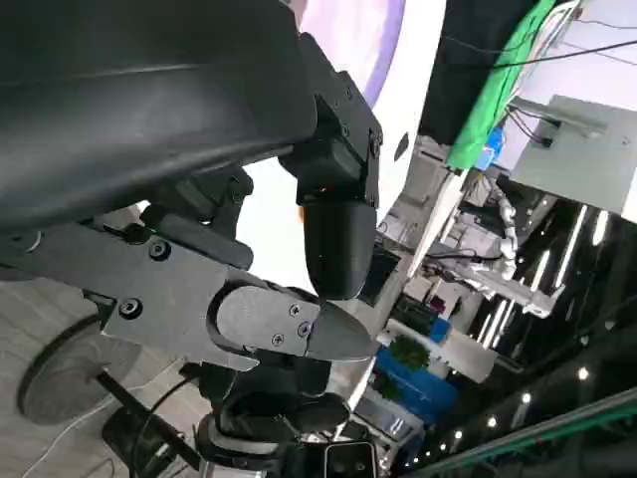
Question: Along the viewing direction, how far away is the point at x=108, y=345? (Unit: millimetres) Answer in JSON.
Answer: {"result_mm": 1309}

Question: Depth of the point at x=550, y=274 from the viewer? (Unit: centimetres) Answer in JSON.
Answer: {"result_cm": 451.4}

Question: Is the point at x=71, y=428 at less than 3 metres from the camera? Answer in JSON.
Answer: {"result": true}

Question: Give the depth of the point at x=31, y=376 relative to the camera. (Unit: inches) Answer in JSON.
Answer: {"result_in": 43.9}

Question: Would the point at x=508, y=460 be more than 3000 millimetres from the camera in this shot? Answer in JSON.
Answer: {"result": true}

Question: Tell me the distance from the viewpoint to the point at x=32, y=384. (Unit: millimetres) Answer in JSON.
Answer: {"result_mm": 1108}

